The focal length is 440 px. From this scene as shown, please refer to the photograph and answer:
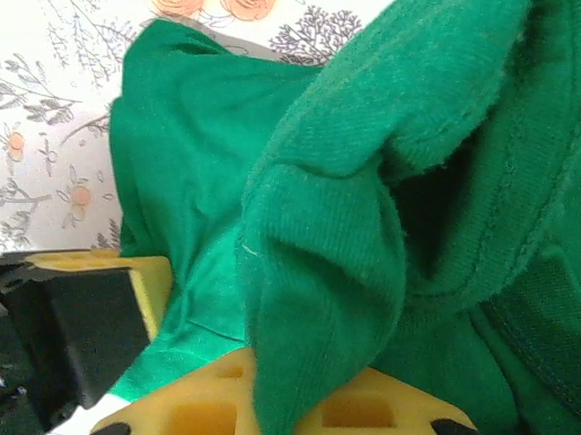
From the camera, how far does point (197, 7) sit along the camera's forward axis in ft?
0.70

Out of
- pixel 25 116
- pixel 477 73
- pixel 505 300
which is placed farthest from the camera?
pixel 25 116

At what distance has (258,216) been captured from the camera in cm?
6.7

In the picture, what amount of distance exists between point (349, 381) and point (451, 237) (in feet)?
0.12

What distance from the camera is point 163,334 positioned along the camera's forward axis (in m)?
0.21

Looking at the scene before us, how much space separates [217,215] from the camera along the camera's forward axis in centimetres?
20.8

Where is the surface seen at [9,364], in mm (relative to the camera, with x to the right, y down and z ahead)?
(-86, 45, 132)

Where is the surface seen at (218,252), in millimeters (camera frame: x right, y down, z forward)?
(-34, 17, 207)

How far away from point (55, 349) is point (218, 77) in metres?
0.13

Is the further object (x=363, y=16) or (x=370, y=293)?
(x=363, y=16)

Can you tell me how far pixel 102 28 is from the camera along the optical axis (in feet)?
0.76

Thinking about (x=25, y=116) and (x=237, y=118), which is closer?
(x=237, y=118)

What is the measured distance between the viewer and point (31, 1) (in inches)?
9.60

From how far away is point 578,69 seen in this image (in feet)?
0.24

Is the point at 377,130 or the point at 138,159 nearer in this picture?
the point at 377,130

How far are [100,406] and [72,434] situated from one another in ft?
0.11

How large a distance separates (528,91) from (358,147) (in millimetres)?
35

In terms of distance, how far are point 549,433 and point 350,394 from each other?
0.11 metres

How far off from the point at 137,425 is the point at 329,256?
37 millimetres

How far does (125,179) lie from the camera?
0.22m

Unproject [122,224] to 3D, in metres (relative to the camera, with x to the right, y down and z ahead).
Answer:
(-0.090, 0.004, 0.233)

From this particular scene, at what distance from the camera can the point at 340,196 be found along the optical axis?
6.6cm

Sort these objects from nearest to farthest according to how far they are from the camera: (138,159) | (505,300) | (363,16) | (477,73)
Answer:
1. (477,73)
2. (505,300)
3. (363,16)
4. (138,159)
